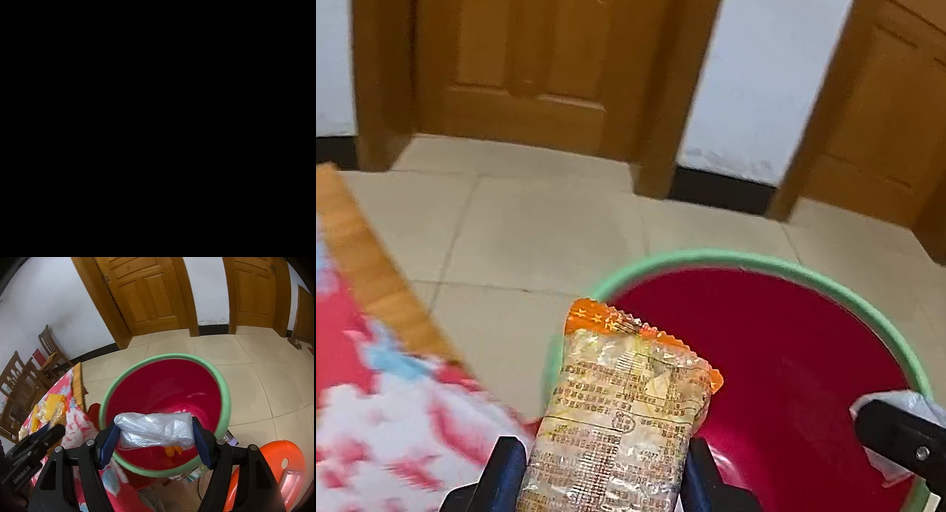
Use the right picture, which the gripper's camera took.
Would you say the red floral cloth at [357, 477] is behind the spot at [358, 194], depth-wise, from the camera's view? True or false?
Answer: False
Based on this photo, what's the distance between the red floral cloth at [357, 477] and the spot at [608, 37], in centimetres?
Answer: ~141.1 cm
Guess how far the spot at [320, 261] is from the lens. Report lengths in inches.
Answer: About 8.9 in from the camera.
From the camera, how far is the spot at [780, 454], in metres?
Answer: The camera is 0.410 m from the spot at [780, 454].
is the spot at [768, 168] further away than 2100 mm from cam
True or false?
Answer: False
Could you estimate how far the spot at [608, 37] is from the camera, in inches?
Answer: 52.0 in.
